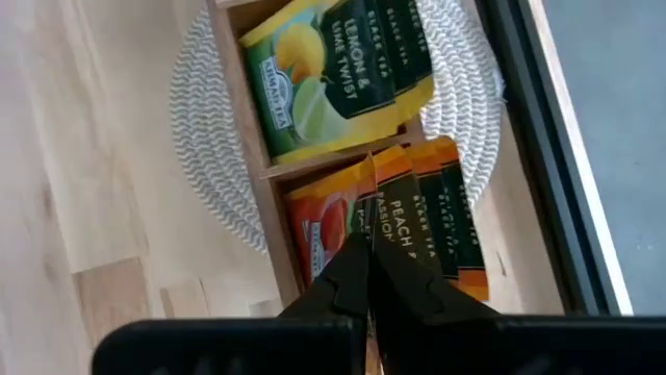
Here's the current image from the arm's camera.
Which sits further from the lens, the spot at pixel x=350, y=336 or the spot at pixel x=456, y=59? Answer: spot at pixel x=456, y=59
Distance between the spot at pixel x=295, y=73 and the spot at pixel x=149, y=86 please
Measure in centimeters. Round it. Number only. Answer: 11
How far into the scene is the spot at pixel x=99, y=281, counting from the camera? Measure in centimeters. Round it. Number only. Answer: 19
